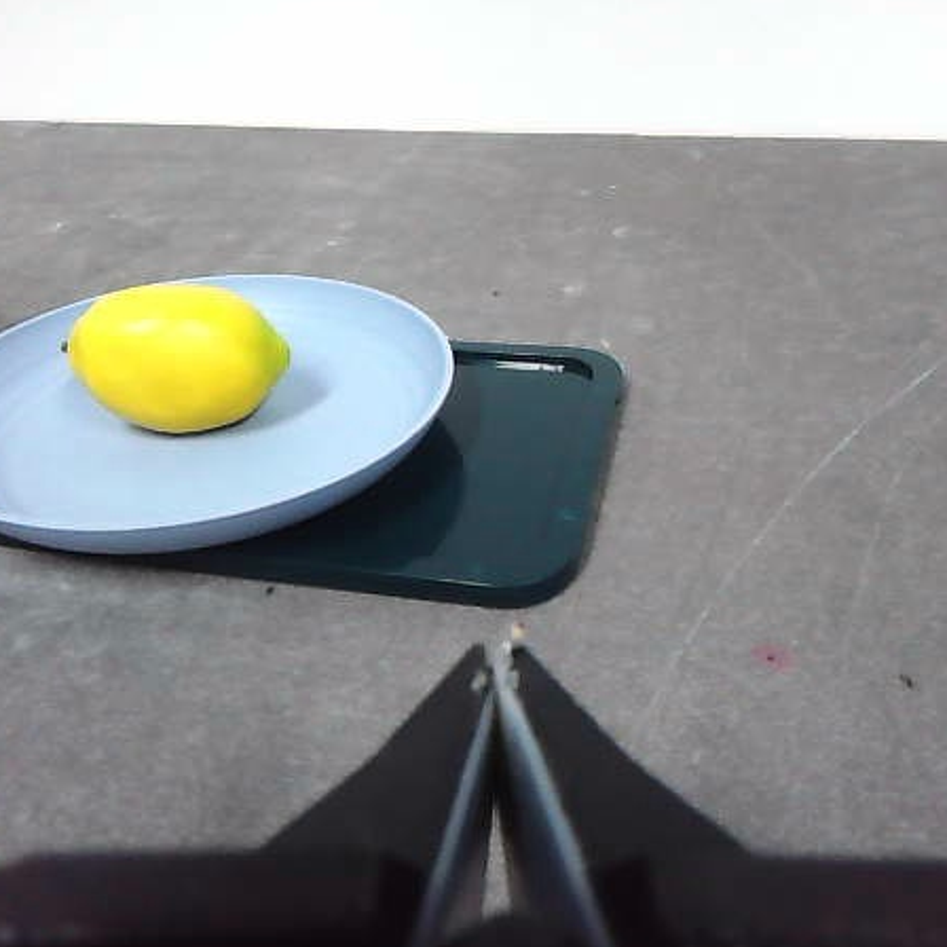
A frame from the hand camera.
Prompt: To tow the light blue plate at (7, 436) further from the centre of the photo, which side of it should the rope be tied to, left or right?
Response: Left

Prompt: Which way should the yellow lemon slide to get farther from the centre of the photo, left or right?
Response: Left

